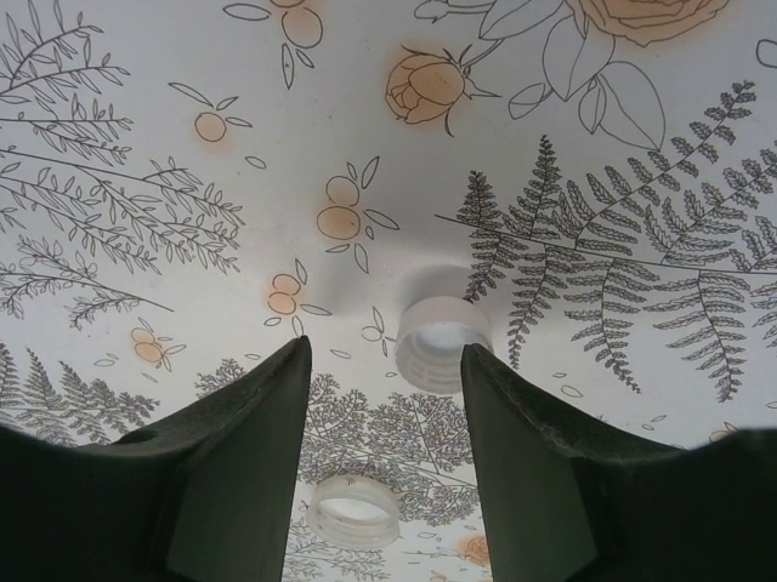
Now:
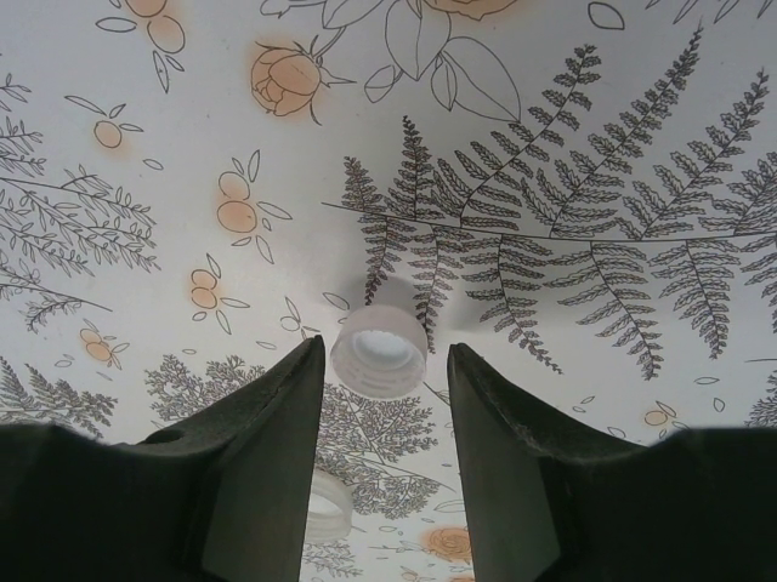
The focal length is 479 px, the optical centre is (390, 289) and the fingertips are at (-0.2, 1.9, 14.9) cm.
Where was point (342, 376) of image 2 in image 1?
[415, 387]
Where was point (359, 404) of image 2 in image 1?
[427, 415]
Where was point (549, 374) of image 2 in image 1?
[627, 392]
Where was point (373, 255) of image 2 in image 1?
[477, 270]
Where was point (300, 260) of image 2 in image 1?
[398, 270]
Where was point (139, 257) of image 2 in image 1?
[217, 257]
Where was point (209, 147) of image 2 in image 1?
[324, 149]
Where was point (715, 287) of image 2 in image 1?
out of view
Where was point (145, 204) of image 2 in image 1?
[236, 203]
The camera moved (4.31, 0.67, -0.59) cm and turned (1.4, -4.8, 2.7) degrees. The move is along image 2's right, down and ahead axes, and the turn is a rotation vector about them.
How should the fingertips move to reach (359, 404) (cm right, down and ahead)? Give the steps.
In image 1: (427, 415)
Lens distortion: small
Without the rotation = (427, 415) rotated by (-1.4, 4.8, -2.7) degrees = (474, 426)
Parallax in x = 474 - 359 = 115 px
Pixels from centre = 474 - 390 = 84 px
Depth = (focal length × move right - pixels from centre × move ahead) / parallax = (479 × 4.31 - 84 × (-0.59)) / 115 = (2064.49 - (-49.56)) / 115 = 2114.05 / 115 = 18.4 cm
Right of the camera = (x - centre x) × depth / focal length = (359 - 390) × 18.4 / 479 = -1.2 cm
Down from the camera = (y - centre y) × depth / focal length = (404 - 289) × 18.4 / 479 = 4.4 cm
Offset = (right, down, depth) - fingertips = (-1.2, 4.4, 18.4) - (-0.2, 1.9, 14.9) = (-1.0, 2.5, 3.5) cm
If I closed now, would that point be between the fingertips? no
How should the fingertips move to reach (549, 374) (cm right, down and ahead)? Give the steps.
In image 1: (627, 392)
Lens distortion: small
Without the rotation = (627, 392) rotated by (-1.4, 4.8, -2.7) degrees = (686, 397)
Parallax in x = 686 - 549 = 137 px
Pixels from centre = 686 - 390 = 296 px
Depth = (focal length × move right - pixels from centre × move ahead) / parallax = (479 × 4.31 - 296 × (-0.59)) / 137 = (2064.49 - (-174.64)) / 137 = 2239.13 / 137 = 16.3 cm
Right of the camera = (x - centre x) × depth / focal length = (549 - 390) × 16.3 / 479 = 5.4 cm
Down from the camera = (y - centre y) × depth / focal length = (374 - 289) × 16.3 / 479 = 2.9 cm
Offset = (right, down, depth) - fingertips = (5.4, 2.9, 16.3) - (-0.2, 1.9, 14.9) = (5.6, 1.0, 1.4) cm
If I closed now, would that point be between the fingertips? no
